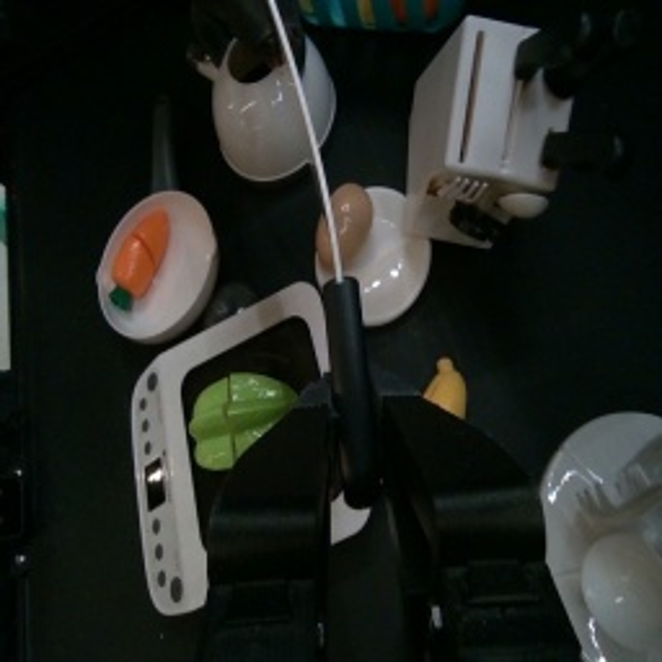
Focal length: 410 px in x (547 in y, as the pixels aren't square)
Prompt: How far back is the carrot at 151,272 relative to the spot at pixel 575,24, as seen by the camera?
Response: 20.6 cm

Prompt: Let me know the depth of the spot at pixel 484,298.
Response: 31.0 cm

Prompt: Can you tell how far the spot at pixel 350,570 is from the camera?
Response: 28.1 cm

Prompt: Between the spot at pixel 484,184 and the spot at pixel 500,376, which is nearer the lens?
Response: The spot at pixel 484,184

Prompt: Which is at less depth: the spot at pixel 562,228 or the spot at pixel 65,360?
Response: The spot at pixel 562,228

